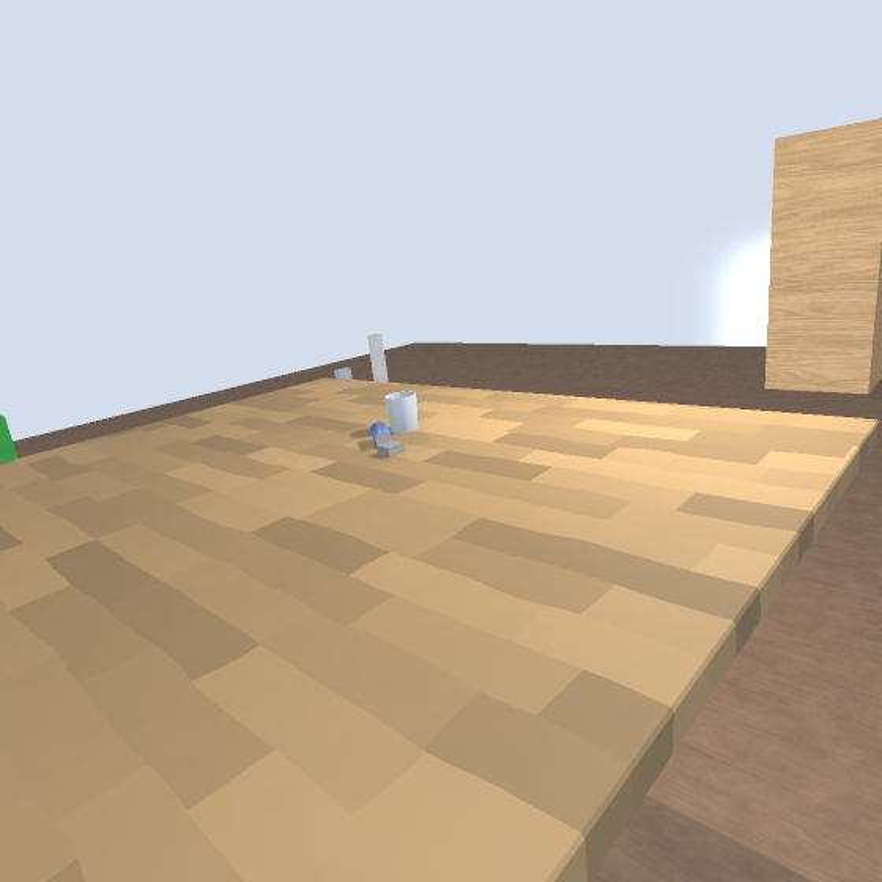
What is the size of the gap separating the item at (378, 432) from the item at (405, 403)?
2.1 centimeters
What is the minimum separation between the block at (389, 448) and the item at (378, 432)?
1.1 centimeters
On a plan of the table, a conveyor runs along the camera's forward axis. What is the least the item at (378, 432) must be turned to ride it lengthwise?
11°
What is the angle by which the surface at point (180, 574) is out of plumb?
90°
